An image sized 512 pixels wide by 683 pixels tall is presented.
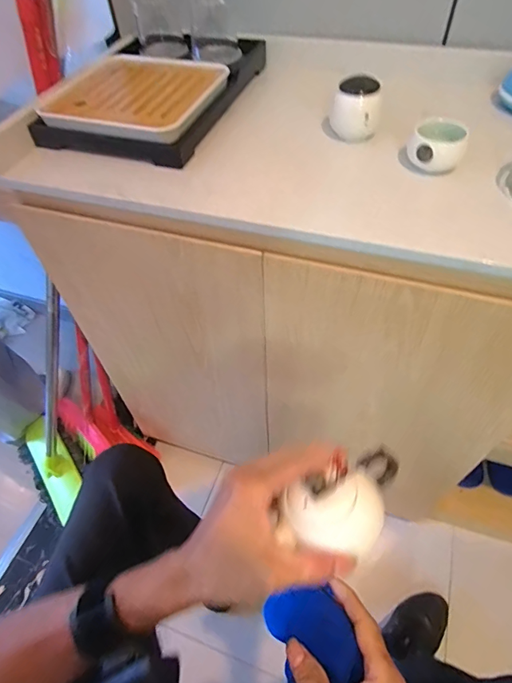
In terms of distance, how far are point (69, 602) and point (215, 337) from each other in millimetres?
391

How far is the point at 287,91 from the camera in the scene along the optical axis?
0.651 metres

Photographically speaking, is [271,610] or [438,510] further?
[438,510]

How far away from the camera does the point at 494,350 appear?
47.2 centimetres

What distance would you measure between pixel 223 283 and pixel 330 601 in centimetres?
36.9

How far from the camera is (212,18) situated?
64.5 cm

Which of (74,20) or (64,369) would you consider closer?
(74,20)

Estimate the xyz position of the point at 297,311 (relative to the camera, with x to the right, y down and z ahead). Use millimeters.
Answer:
(53, -38, 527)

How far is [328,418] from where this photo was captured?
0.725 metres

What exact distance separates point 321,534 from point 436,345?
0.936 feet

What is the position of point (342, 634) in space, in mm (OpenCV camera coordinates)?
(72, 241, 341)

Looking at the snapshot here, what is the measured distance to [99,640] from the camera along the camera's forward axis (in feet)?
0.978

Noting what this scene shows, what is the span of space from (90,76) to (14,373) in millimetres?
761

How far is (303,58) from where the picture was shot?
657 mm

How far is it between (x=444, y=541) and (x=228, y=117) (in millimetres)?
1034

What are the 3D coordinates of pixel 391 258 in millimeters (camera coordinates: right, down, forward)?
(138, -84, 421)

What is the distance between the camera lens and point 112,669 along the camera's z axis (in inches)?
11.79

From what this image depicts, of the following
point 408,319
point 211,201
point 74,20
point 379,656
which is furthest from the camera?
point 74,20

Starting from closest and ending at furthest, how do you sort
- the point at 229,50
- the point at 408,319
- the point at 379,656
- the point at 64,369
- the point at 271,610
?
the point at 379,656
the point at 271,610
the point at 408,319
the point at 229,50
the point at 64,369

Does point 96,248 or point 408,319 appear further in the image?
point 96,248

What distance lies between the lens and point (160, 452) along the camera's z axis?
118.3 centimetres

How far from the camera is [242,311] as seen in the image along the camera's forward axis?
0.562 metres

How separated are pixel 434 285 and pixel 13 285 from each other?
4.642 feet
